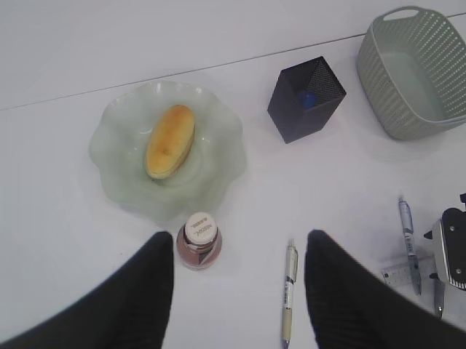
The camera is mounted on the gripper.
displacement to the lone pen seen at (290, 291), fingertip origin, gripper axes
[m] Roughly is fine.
0.08m to the right; 0.27m down; 0.30m forward

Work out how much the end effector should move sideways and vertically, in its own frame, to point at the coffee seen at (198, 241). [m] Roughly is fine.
0.04m to the left; 0.13m down

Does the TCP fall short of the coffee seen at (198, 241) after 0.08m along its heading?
yes

